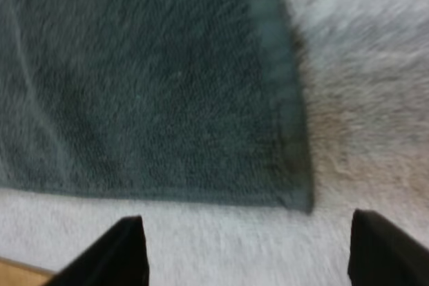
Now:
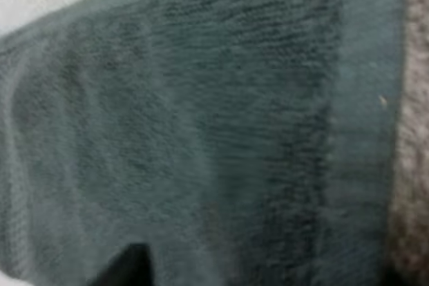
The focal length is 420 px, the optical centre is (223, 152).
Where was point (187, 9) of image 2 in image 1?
out of view
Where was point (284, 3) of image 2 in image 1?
out of view
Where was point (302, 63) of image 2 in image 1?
out of view
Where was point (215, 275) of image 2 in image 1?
out of view
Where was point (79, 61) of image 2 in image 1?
out of view
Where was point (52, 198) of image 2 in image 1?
out of view
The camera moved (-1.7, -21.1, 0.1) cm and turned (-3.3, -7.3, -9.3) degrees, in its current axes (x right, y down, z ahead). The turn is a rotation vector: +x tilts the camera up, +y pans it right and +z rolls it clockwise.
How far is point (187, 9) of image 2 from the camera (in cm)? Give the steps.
Match in image 1: out of view, so can't triangulate
Estimated depth ≈ 13.3 cm
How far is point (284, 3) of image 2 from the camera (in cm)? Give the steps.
Match in image 1: out of view, so can't triangulate
Estimated depth ≈ 11.3 cm
